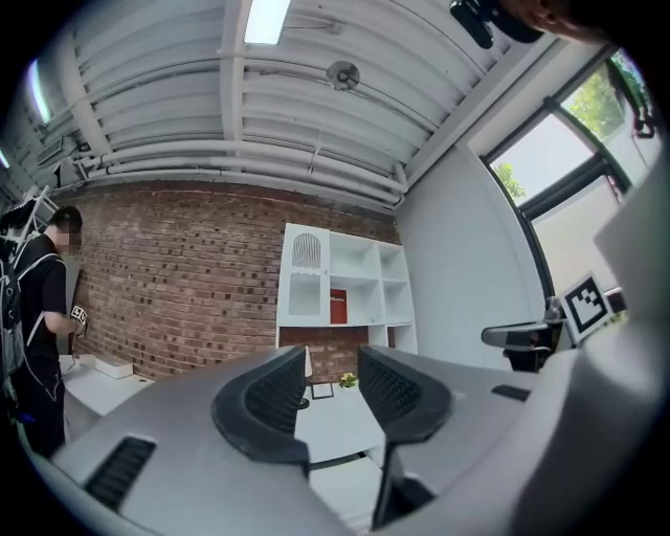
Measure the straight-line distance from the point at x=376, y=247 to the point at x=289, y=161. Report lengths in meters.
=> roughly 1.16 meters
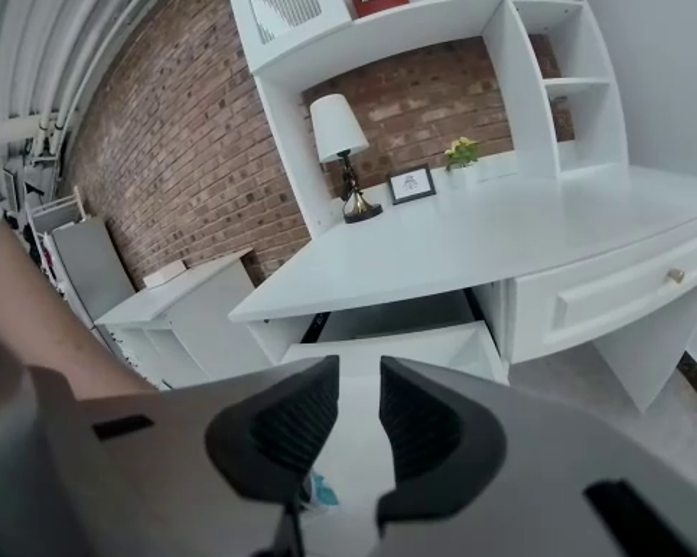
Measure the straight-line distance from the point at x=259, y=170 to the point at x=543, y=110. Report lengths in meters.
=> roughly 1.07 meters
